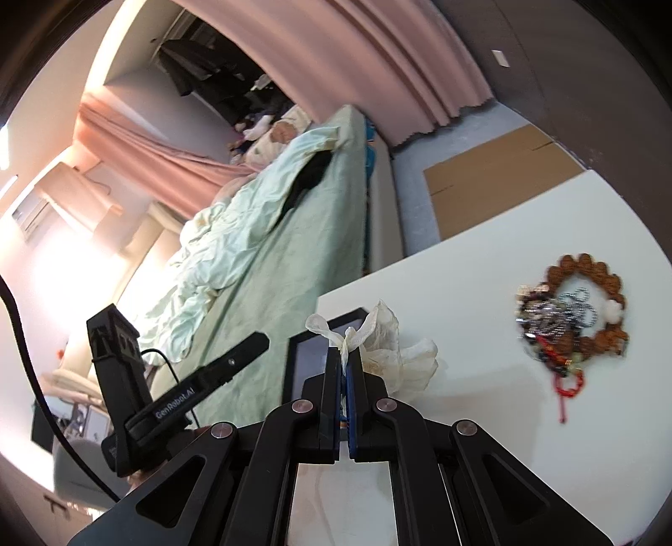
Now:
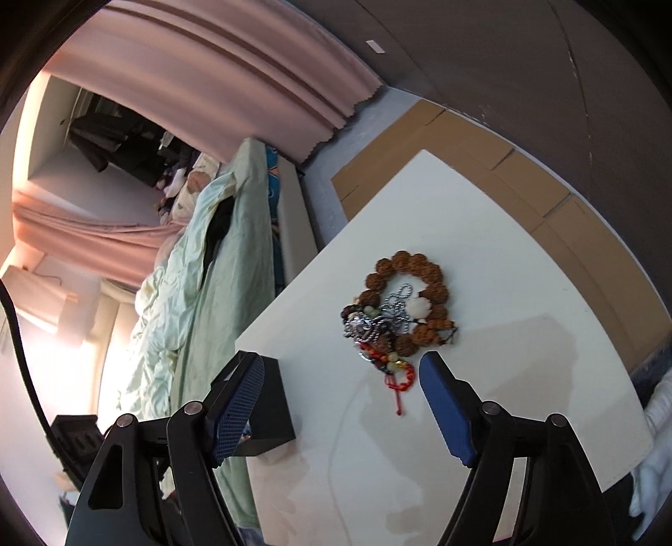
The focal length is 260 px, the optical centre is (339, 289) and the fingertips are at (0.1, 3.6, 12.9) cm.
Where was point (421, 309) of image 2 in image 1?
[616, 315]
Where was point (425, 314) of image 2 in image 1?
[616, 321]
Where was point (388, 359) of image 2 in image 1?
[568, 360]
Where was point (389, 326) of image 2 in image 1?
[576, 325]
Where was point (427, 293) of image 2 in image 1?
[616, 301]
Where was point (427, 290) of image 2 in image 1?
[615, 298]
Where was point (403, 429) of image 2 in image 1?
[564, 439]
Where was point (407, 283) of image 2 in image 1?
[583, 287]
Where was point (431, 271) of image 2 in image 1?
[617, 282]
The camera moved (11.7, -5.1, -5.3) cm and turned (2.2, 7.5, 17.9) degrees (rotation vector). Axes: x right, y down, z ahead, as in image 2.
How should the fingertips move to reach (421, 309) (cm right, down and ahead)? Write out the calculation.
Same point in image 1: (616, 315)
Lens distortion: too large to triangulate
Estimated depth ≈ 17.6 cm
Right of the camera ≈ 5.8 cm
Down from the camera ≈ 1.5 cm
Offset = (right, down, depth) - fingertips = (5.8, 1.5, 17.6) - (0.1, 3.6, 12.9) = (5.7, -2.1, 4.7) cm
If I closed now, would that point be between the fingertips? no
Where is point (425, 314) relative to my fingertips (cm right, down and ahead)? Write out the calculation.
Same point in image 1: (616, 321)
Lens distortion: too large to triangulate
Estimated depth ≈ 17.6 cm
Right of the camera ≈ 6.1 cm
Down from the camera ≈ 1.8 cm
Offset = (right, down, depth) - fingertips = (6.1, 1.8, 17.6) - (0.1, 3.6, 12.9) = (6.0, -1.8, 4.7) cm
If I closed now, would that point be between the fingertips? no
